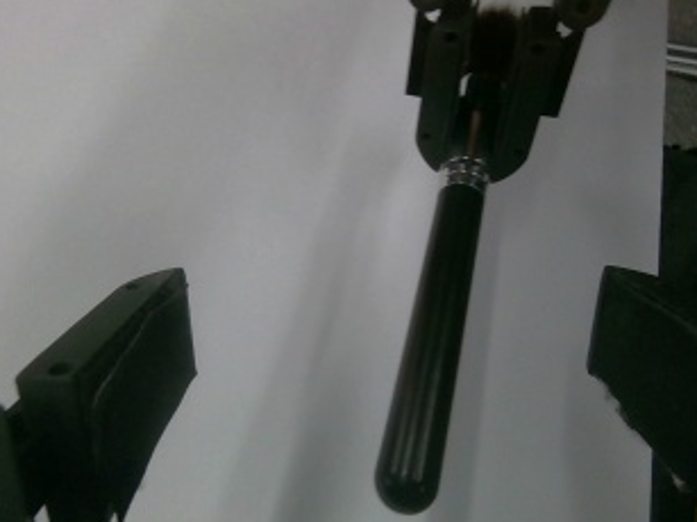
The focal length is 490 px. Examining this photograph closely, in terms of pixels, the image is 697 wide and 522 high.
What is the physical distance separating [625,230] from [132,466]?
0.19m

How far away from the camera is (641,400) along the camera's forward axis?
83mm

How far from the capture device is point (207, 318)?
177mm

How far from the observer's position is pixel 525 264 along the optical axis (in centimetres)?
18.6

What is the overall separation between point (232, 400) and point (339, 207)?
3.29 inches

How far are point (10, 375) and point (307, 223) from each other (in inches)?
4.66

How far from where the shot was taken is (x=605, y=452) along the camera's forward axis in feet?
0.52

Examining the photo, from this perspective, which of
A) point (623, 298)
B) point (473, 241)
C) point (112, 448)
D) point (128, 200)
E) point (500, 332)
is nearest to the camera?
point (112, 448)

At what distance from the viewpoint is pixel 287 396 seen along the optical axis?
6.51 inches

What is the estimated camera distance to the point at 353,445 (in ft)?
0.52

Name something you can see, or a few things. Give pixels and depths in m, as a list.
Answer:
- black makeup brush (439,330): 0.103 m

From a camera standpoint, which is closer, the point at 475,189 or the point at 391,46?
the point at 475,189

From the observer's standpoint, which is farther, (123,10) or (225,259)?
(123,10)

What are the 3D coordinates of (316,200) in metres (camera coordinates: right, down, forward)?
(-0.013, -0.024, 0.199)

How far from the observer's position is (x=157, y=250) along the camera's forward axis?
0.620 ft

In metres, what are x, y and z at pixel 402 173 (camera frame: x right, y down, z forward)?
(0.023, -0.036, 0.204)

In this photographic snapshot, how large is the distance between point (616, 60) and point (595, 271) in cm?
11.3

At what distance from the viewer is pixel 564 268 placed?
18.5 cm
